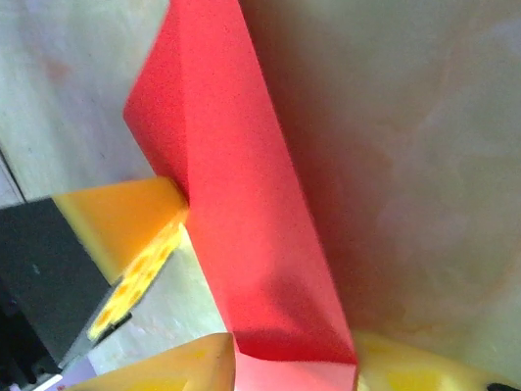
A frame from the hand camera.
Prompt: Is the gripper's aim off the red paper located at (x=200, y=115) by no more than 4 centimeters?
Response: No.

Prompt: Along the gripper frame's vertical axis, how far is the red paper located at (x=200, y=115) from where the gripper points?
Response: Up 4.7 centimeters.

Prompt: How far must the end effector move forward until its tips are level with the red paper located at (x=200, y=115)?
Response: 4.6 centimeters.

